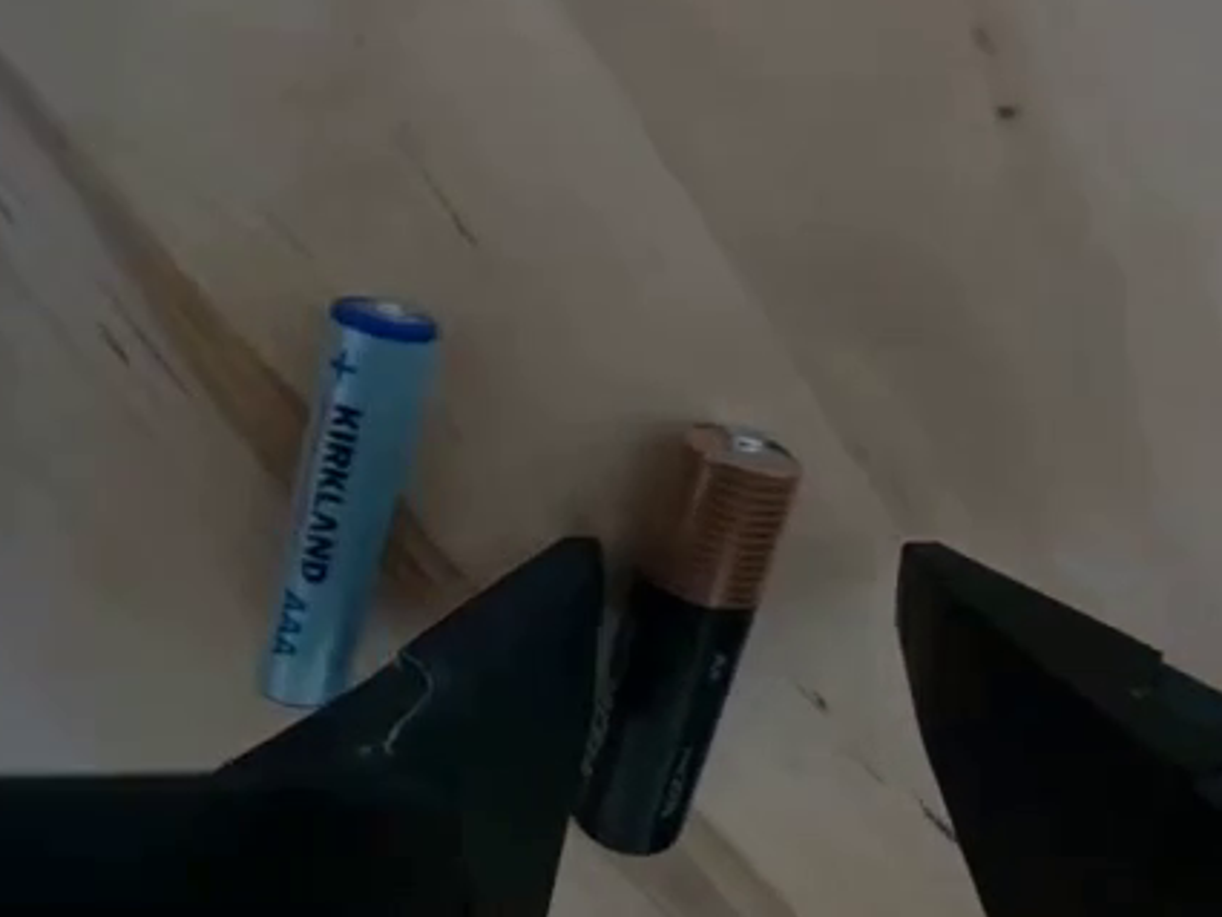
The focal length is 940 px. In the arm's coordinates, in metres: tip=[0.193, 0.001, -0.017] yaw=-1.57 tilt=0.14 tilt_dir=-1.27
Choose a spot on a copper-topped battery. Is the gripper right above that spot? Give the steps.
Copper-topped battery: at (691, 642)
Spot straight below the gripper: (747, 571)
Gap right in the picture ≈ -0.009 m
Gap up in the picture ≈ -0.001 m
Picture right, in the arm's axes = (cos(yaw), sin(yaw)) = (cos(-1.57), sin(-1.57)) = (0.001, -1.000)
Picture up, in the arm's axes = (-sin(yaw), cos(yaw)) = (1.000, 0.001)
Move = gap right × picture right + gap up × picture up = -0.009 × (0.001, -1.000) + (-0.001) × (1.000, 0.001) = (-0.001, 0.009) m
Goal = tip + move = (0.193, 0.001) + (-0.001, 0.009) = (0.192, 0.010) m
Length of the move = √((-0.001)² + 0.009²) = 0.009 m
Lined up (within 0.02 m)? 0.009 < 0.02, so yes
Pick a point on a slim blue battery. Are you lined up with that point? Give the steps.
Slim blue battery: at (334, 498)
Spot straight below the gripper: (747, 571)
Gap right in the picture ≈ -0.043 m
Gap up in the picture ≈ 0.015 m
Picture right, in the arm's axes = (cos(yaw), sin(yaw)) = (cos(-1.57), sin(-1.57)) = (0.001, -1.000)
Picture up, in the arm's axes = (-sin(yaw), cos(yaw)) = (1.000, 0.001)
Move = gap right × picture right + gap up × picture up = -0.043 × (0.001, -1.000) + 0.015 × (1.000, 0.001) = (0.015, 0.043) m
Goal = tip + move = (0.193, 0.001) + (0.015, 0.043) = (0.208, 0.044) m
Length of the move = √(0.015² + 0.043²) = 0.046 m
Lined up (within 0.02 m)? 0.046 ≥ 0.02, so no
